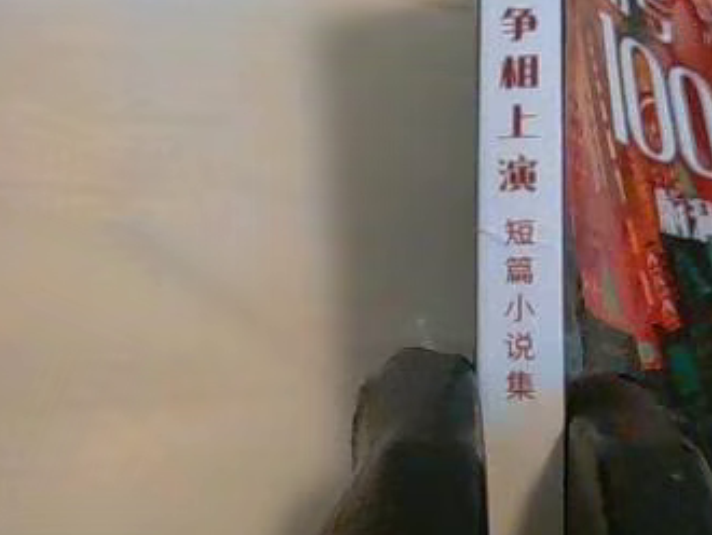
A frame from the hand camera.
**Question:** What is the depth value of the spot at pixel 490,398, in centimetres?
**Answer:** About 8.8 centimetres

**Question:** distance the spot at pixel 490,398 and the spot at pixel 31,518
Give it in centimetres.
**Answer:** About 7.8 centimetres

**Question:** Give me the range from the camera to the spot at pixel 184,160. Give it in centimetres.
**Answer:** About 17.1 centimetres

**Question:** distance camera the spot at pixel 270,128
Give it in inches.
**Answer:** About 7.1 inches

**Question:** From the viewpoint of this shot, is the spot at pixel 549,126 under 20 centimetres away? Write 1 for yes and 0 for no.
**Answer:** 1

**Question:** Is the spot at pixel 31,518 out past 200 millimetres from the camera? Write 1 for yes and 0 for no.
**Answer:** 0

